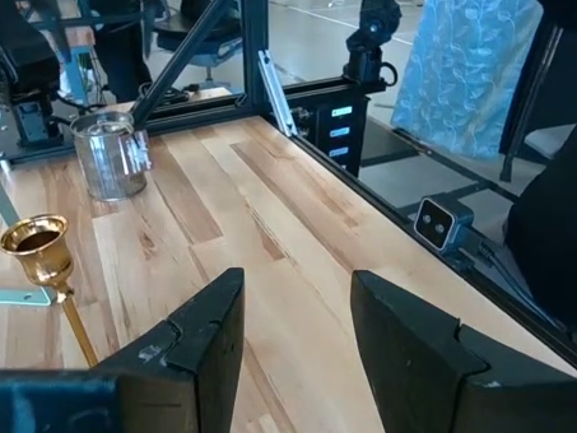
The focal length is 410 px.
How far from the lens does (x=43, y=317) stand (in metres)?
0.36

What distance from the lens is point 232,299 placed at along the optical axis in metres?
0.09

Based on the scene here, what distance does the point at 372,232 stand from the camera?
1.548 feet

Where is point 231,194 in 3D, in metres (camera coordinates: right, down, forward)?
(-0.075, -0.029, 0.534)

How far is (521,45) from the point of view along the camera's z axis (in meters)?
2.10

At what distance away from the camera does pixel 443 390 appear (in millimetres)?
64

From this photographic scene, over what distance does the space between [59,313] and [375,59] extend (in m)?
0.72

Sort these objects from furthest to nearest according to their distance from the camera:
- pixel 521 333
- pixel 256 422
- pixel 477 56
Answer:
pixel 477 56 > pixel 521 333 > pixel 256 422

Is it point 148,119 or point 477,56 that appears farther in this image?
point 477,56

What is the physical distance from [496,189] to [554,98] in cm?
50.8

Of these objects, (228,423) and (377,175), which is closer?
(228,423)

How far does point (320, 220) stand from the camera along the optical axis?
19.24 inches

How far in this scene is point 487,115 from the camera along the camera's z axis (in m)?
2.38

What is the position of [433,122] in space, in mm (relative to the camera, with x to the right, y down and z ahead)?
(890, -577, 2611)

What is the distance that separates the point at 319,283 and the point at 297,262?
0.114 ft

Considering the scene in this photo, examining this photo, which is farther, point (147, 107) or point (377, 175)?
point (377, 175)

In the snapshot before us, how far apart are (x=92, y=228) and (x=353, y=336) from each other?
0.32 metres

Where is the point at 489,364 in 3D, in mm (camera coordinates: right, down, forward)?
(29, 22, 62)

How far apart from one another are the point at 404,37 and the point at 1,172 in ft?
11.57

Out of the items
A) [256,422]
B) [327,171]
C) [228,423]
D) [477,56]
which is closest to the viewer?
[228,423]

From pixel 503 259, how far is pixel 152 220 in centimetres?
37.7

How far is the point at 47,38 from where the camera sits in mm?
558

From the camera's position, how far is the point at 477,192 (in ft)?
7.36
